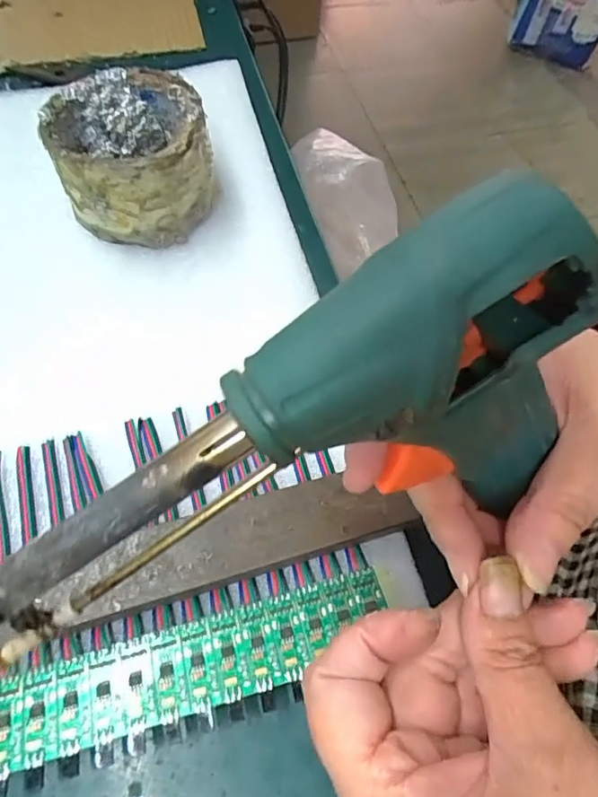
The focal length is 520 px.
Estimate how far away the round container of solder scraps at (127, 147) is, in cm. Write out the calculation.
Endpoints: (126, 68), (127, 245)
Physical size ≈ 10.1 cm
Size in the image = √((127 - 126)² + (245 - 68)²) = 177 px
Distance from the camera = focal length × physical size / size in the image = 520 × 10.1 / 177 = 29.7 cm
